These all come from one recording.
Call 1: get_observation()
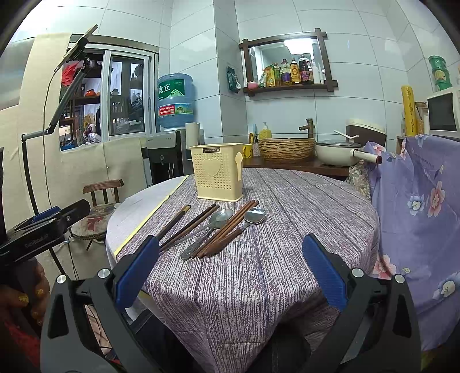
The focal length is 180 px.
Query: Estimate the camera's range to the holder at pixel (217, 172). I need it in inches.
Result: 19
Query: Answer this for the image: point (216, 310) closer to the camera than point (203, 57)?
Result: Yep
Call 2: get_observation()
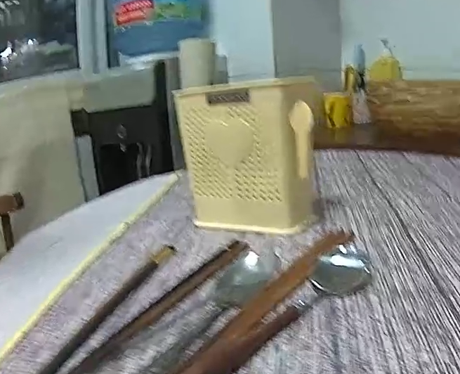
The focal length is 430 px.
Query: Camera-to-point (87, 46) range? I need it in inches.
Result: 49
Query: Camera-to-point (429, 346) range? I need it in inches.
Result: 9
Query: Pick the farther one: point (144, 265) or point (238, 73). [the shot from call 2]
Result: point (238, 73)
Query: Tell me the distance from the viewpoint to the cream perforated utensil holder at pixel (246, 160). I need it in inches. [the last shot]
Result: 17
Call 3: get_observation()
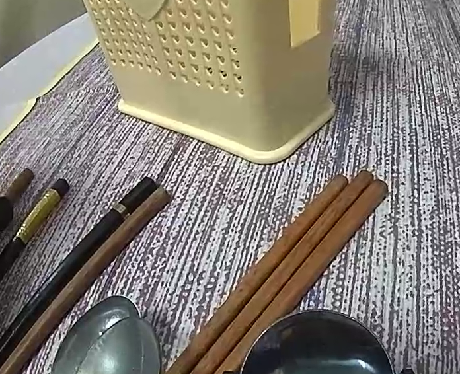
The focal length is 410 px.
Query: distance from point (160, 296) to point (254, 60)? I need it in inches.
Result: 4
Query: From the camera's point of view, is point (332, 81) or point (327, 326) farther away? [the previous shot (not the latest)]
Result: point (332, 81)
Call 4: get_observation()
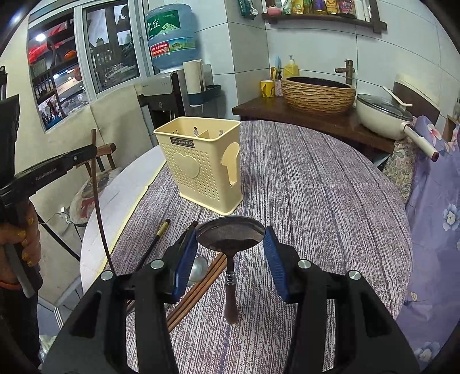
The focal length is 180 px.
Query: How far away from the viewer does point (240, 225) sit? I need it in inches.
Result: 4
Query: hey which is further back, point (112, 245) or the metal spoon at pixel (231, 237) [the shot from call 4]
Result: point (112, 245)
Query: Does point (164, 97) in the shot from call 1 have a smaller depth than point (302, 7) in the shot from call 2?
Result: Yep
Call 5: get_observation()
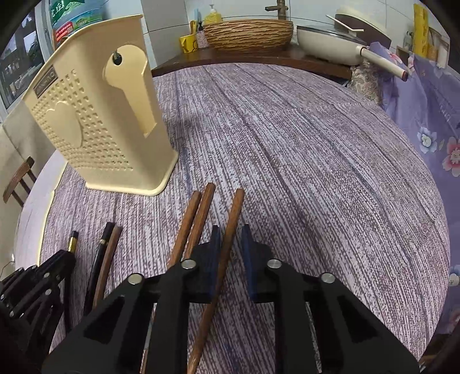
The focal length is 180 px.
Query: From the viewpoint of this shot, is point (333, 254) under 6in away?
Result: Yep
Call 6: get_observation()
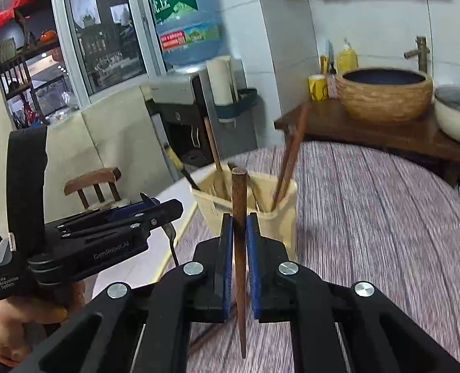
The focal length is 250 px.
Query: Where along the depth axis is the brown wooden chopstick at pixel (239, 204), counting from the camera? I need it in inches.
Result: 5
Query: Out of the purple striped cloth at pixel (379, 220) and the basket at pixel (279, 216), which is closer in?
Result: basket
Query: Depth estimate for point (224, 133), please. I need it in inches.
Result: 39
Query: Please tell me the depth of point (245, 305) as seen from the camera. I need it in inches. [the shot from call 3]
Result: 6
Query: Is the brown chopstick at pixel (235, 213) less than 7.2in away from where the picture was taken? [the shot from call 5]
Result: Yep
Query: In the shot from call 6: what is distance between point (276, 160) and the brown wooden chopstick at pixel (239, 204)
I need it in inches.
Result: 22
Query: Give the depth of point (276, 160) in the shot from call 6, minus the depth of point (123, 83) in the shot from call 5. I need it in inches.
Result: 22
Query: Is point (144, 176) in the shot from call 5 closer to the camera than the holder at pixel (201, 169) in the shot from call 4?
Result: Yep
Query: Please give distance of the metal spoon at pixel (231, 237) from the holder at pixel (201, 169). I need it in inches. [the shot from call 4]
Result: 7
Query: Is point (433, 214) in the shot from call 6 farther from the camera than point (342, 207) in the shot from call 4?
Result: Yep
